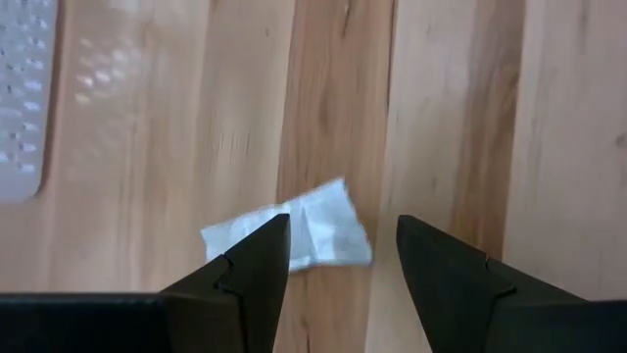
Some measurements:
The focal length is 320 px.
remaining stroke from fingertips to the white plastic sachet: 1.3 centimetres
finger-to-white perforated basket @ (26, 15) gap: 19.6 centimetres
tool-frame up/down offset to the white plastic sachet: down by 1.0 centimetres
